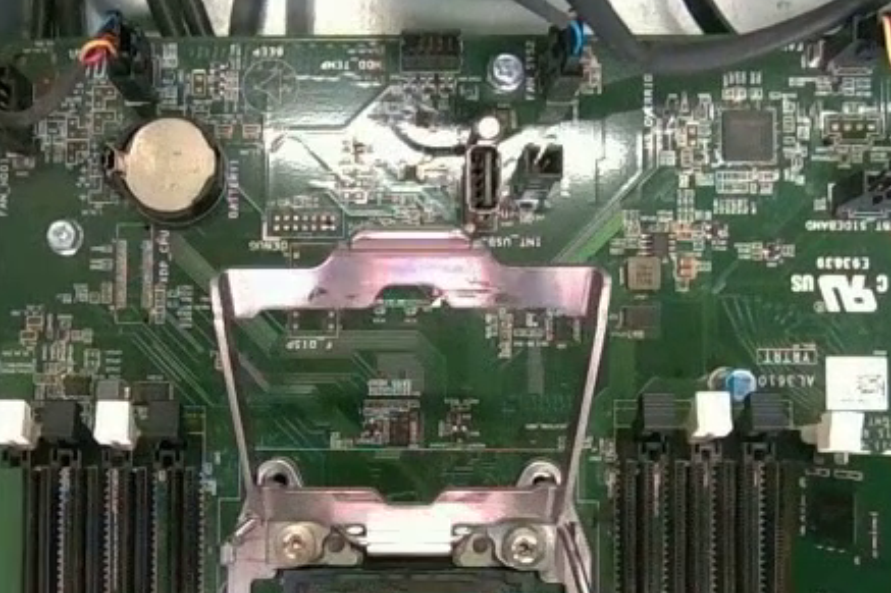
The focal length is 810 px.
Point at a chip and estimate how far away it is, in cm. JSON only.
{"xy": [747, 131], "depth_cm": 17.1}
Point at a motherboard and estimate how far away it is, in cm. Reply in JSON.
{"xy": [802, 494], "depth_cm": 15.9}
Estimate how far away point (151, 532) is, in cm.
16.9
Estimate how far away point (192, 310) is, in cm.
17.2
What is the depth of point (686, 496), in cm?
16.6
